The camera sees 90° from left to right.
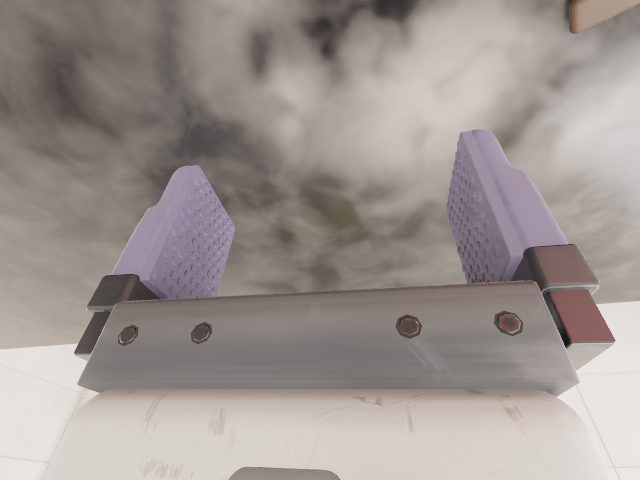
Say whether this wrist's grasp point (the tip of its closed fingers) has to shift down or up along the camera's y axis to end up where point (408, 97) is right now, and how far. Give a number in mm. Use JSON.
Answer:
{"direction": "up", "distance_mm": 58}

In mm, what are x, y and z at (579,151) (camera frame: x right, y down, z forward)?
(164, -56, 202)

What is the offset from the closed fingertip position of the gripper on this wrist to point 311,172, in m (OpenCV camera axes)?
(-0.009, -0.025, 0.090)

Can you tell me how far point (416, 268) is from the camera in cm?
30.4

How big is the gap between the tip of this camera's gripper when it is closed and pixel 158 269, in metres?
0.069

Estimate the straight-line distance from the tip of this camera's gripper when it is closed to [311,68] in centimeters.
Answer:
7.9

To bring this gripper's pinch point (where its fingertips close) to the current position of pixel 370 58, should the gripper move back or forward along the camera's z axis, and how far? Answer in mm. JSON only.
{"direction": "forward", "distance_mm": 34}

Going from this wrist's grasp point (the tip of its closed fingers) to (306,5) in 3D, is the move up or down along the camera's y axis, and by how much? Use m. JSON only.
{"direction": "up", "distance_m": 0.086}

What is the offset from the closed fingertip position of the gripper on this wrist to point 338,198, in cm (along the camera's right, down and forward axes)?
(1.0, -1.0, 10.8)

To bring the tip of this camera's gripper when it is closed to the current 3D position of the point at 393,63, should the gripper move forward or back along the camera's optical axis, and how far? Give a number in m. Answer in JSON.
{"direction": "forward", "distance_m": 0.035}

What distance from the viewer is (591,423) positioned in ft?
3.755

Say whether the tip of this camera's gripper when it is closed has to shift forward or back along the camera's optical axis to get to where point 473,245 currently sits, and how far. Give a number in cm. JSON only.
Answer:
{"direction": "back", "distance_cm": 2.7}

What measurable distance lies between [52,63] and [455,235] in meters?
0.219

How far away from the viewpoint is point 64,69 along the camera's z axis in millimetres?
171

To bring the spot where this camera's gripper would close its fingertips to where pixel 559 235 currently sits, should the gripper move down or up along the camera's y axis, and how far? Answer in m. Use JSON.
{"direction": "down", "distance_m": 0.020}

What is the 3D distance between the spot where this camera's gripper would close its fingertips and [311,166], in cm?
9.1

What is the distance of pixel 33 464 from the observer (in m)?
1.427

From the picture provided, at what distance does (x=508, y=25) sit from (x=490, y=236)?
12.7cm

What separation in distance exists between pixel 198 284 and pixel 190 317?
0.046 metres

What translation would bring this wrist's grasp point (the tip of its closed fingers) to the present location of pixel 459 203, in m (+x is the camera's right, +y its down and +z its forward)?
(0.045, 0.008, -0.018)
